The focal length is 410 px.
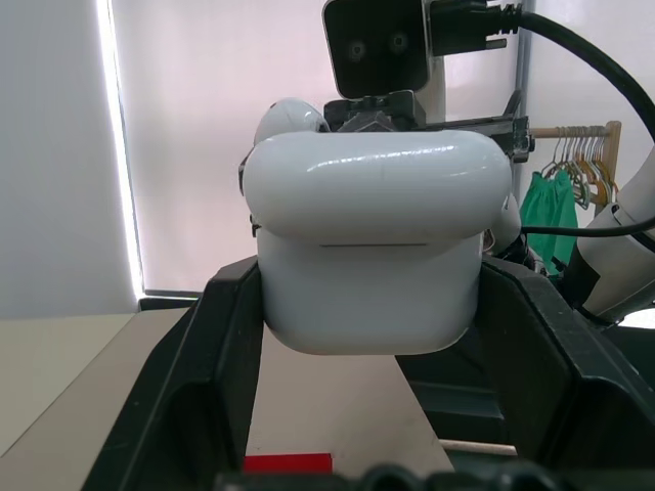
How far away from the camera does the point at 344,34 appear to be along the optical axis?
16.6cm

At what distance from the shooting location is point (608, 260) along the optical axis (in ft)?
0.952

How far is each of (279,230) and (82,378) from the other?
51.0 cm

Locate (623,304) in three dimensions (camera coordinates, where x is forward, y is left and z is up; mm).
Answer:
(298, -223, -42)

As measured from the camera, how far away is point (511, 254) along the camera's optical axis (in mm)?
292

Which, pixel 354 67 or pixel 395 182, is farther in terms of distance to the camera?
pixel 354 67

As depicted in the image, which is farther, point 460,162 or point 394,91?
point 394,91

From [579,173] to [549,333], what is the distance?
4.121ft

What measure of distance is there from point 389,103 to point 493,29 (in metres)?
0.050

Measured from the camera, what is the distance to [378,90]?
0.560ft

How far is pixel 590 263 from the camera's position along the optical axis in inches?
11.92

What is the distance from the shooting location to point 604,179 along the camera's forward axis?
3.578 feet

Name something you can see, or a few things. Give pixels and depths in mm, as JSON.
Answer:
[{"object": "white case", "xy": [373, 246], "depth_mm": 85}]

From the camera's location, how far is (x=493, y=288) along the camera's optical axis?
86mm

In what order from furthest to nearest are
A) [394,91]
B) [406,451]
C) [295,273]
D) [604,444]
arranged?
[406,451]
[394,91]
[295,273]
[604,444]

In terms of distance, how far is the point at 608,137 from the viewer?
3.535 ft

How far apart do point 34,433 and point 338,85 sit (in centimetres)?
42.8

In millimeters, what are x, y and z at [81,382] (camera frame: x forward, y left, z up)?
(467, 291, -159)
